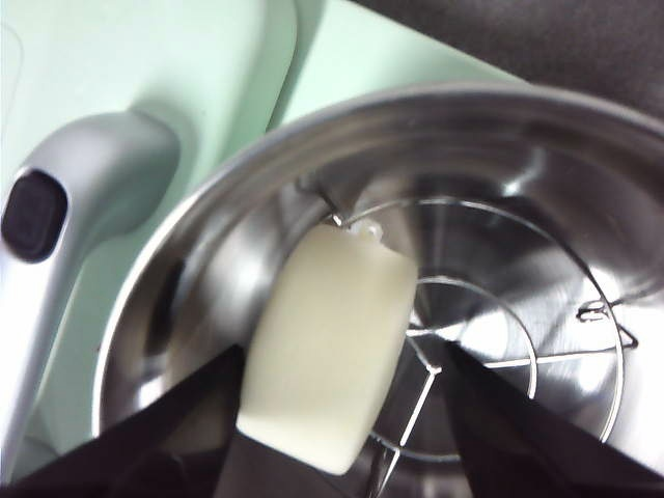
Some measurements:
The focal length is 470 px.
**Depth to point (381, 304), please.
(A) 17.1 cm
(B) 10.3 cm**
(B)

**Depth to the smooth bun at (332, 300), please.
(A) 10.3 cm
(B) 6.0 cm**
(A)

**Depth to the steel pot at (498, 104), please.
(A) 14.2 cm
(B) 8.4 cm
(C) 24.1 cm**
(B)

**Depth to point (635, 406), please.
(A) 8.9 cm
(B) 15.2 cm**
(B)

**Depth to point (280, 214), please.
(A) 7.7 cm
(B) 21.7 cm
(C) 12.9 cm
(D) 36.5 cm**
(C)

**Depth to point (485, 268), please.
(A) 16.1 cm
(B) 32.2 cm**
(A)

